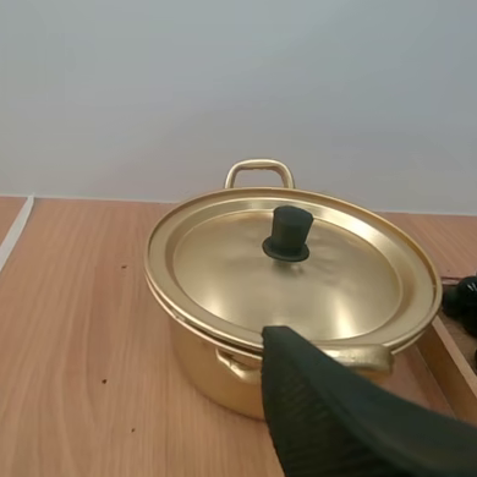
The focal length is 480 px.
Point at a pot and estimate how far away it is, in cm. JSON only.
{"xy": [245, 259], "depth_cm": 27.7}
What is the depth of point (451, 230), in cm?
47.9
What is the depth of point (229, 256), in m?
0.281
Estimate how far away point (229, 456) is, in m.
0.251
